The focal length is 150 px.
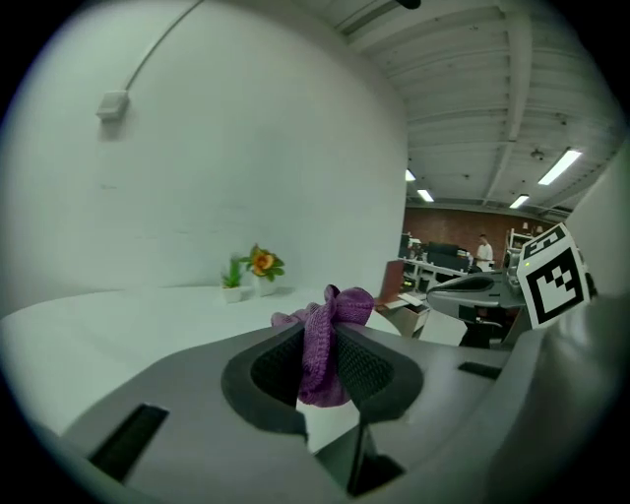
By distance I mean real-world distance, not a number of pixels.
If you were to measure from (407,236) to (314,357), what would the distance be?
3.53 metres

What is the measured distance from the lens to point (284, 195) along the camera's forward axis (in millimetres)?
571

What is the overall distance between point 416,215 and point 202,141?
18.286 feet

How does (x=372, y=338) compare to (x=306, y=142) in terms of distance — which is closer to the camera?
(x=372, y=338)

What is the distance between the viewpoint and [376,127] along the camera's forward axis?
86.8cm

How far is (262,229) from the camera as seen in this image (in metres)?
0.54

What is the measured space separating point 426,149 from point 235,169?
2912mm

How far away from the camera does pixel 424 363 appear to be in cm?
4.8

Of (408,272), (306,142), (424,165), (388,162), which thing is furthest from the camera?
(408,272)

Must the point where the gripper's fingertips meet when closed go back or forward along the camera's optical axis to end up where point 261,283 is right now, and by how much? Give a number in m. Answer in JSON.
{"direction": "forward", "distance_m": 0.290}

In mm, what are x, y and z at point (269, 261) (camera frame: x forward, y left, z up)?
(376, 122, -29)

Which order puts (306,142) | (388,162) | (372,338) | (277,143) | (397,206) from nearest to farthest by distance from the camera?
(372,338) < (277,143) < (306,142) < (388,162) < (397,206)

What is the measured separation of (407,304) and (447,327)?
1476 mm

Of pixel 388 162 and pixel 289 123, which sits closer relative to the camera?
pixel 289 123

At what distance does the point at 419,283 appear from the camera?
10.108ft

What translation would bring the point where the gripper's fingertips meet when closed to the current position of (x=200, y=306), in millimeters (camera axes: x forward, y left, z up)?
(203, 306, -92)

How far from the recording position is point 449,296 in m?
0.15

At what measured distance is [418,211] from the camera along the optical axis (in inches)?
171.19

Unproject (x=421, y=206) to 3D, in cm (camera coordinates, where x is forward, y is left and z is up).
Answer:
(415.9, -344.0, 144.3)

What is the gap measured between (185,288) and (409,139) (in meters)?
3.00

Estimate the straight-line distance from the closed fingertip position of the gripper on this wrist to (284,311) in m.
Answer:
0.29

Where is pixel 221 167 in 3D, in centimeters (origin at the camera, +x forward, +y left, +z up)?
(40.6, 31.1, 27.3)

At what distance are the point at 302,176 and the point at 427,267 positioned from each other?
10.033ft

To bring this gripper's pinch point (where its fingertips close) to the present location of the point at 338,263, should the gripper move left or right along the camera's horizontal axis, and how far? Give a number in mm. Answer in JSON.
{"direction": "right", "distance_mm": 117}

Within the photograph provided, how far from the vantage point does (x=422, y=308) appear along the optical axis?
40.88 inches

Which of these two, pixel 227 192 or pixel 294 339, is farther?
pixel 227 192

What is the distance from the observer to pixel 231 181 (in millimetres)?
437
